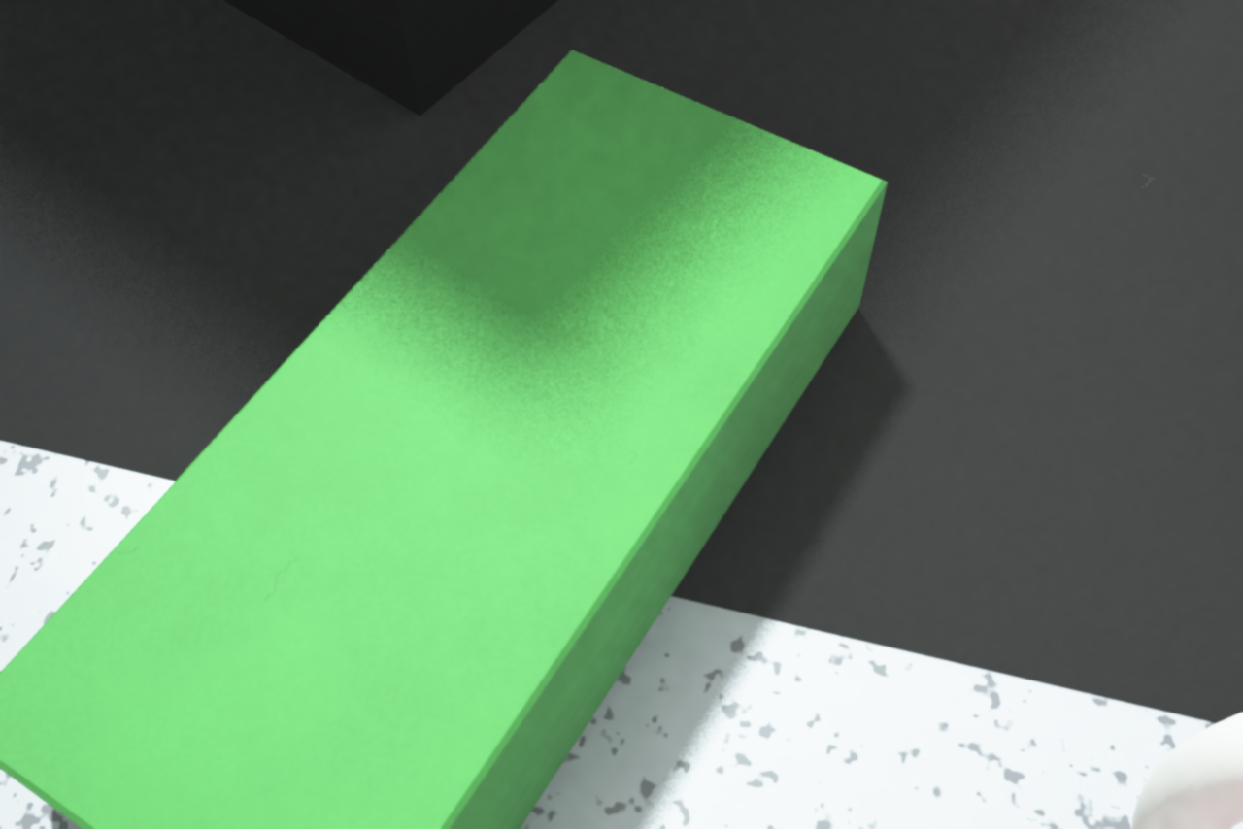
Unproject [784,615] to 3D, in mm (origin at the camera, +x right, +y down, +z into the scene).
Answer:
(28, 35, 222)

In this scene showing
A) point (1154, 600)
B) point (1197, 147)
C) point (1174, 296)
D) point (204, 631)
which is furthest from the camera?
point (1197, 147)

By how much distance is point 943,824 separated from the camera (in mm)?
203

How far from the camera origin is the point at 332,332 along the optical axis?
0.689 ft

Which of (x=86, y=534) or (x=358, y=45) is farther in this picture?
(x=358, y=45)

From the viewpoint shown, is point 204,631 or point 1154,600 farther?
point 1154,600

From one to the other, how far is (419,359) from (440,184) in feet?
0.267

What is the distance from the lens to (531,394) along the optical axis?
20.3cm

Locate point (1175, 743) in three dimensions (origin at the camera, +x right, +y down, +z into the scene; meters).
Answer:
(0.090, 0.053, 0.209)

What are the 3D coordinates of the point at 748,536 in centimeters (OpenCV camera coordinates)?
(2.3, 2.2, 23.0)

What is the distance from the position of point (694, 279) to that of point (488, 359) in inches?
1.46

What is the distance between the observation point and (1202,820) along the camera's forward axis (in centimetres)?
14.1

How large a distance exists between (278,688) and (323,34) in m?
0.169

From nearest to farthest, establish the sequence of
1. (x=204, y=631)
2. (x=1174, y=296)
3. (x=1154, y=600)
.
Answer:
(x=204, y=631)
(x=1154, y=600)
(x=1174, y=296)

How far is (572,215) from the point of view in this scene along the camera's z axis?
0.223 m

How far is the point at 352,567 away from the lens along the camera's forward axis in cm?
18.7

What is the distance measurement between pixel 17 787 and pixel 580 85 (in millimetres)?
154

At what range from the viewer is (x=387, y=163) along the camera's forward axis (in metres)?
0.281

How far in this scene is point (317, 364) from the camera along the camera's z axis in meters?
0.207

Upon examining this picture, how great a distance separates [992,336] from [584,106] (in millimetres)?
91

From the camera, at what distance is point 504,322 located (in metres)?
0.211

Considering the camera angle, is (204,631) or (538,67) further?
(538,67)
